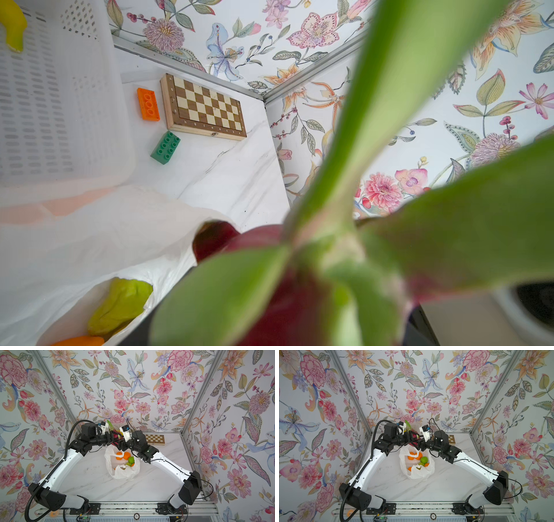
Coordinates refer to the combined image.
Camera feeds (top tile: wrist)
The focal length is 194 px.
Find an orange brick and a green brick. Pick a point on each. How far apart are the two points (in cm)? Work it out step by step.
Orange brick: pixel (148, 104), depth ~ 41.8 cm
Green brick: pixel (165, 147), depth ~ 41.1 cm
Difference across the image ~ 9.7 cm
Depth difference = 41.8 - 41.1 = 0.7 cm
Total distance = sqrt(difference across the image**2 + depth difference**2) = sqrt(9.7**2 + 0.7**2) = 9.7 cm
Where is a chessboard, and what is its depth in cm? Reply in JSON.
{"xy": [206, 107], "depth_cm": 52.3}
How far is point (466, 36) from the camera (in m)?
0.040
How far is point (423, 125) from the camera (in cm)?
59.9
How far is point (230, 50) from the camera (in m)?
0.589
